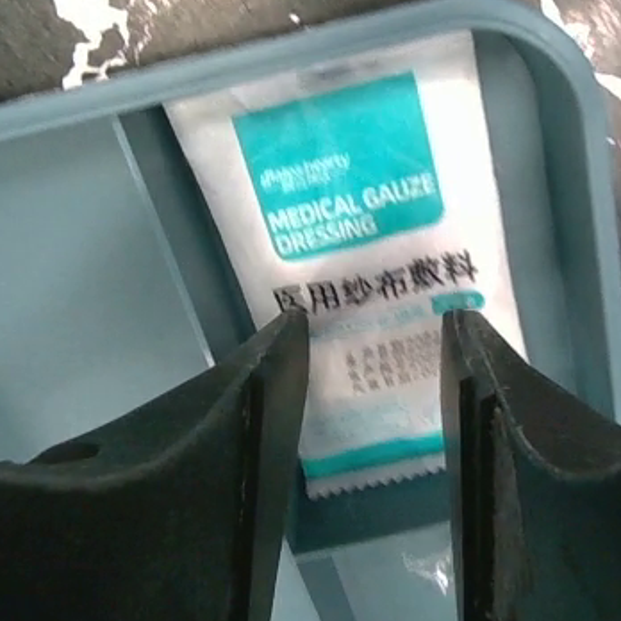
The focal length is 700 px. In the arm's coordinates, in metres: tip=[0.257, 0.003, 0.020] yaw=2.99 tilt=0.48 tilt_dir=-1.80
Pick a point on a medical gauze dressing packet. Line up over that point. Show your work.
Medical gauze dressing packet: pixel (345, 173)
Going straight down, the gripper lands at: (373, 311)
Gap right in the image ≈ -0.005 m
Gap up in the image ≈ 0.033 m
Image right, in the arm's axes = (cos(yaw), sin(yaw)) = (cos(2.99), sin(2.99)) = (-0.989, 0.151)
Image up, in the arm's axes = (-sin(yaw), cos(yaw)) = (-0.151, -0.989)
Move = gap right · image right + gap up · image up = -0.005 · (-0.989, 0.151) + 0.033 · (-0.151, -0.989) = (0.000, -0.033) m
New position = tip + move = (0.257, 0.003) + (0.000, -0.033) = (0.257, -0.030) m
Distance to move = √(0.000² + (-0.033)²) = 0.033 m
Already lined up (within 0.02 m)? 0.033 ≥ 0.02, so no
